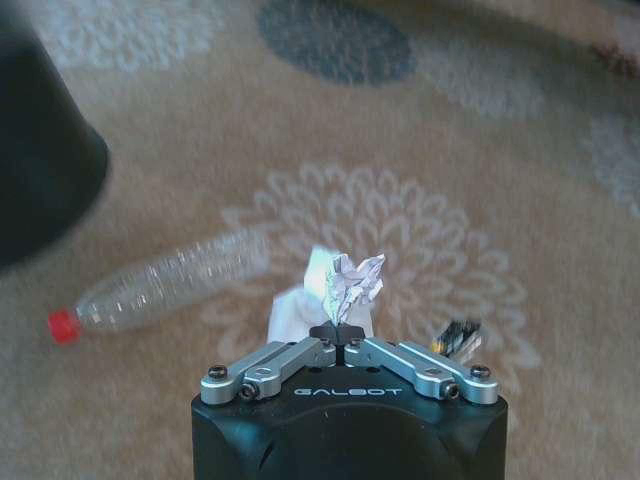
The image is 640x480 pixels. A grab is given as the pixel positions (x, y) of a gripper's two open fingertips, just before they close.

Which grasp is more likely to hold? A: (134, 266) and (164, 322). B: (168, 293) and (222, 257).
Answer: A

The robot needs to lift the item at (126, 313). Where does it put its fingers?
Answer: [[141, 263], [179, 313]]

